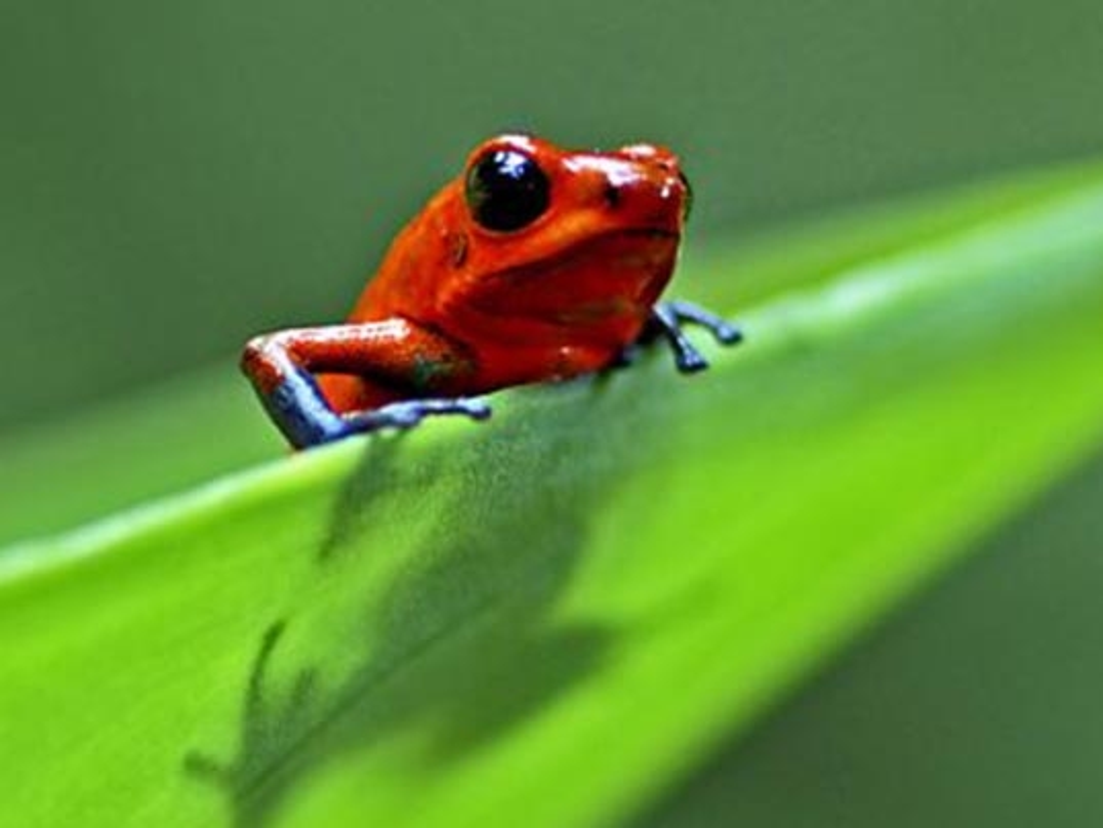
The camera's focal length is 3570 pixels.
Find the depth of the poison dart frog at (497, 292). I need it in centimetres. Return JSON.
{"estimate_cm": 11.4}
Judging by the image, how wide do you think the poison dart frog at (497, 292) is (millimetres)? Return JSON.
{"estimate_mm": 7}
